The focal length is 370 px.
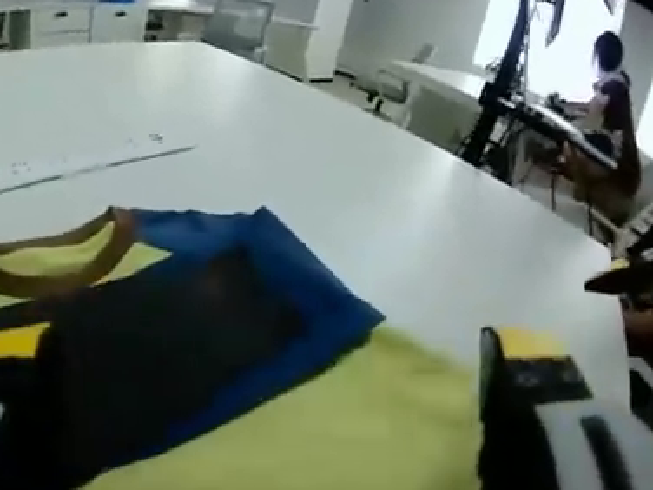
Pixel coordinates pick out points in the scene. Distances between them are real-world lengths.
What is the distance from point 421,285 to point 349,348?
0.112m

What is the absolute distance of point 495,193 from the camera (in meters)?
0.569

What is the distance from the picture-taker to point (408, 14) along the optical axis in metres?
4.079

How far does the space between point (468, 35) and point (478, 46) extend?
189 millimetres

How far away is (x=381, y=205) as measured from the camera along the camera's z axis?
0.419 m

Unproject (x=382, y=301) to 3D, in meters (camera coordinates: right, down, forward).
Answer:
(0.046, 0.046, 0.292)

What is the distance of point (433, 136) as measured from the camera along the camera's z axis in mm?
2234

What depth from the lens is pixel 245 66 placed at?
80.1 centimetres

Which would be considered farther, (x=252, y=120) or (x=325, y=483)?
(x=252, y=120)

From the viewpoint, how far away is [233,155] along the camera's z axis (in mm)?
412

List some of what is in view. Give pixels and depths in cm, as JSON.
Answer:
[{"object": "yellow template cloth", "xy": [320, 483], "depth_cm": 16.0}, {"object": "white power strip", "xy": [66, 167], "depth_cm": 28.8}, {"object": "dark garment", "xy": [129, 336], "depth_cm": 18.7}]

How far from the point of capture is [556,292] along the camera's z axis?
1.239 ft

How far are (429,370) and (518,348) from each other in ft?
0.534

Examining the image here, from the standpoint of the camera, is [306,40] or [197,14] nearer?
[197,14]

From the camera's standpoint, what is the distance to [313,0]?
346.2 centimetres

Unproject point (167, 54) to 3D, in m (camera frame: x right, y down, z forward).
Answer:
(-0.372, -0.447, 0.724)

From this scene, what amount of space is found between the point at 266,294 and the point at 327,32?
438.4 centimetres

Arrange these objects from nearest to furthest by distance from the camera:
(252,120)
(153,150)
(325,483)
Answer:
1. (325,483)
2. (153,150)
3. (252,120)
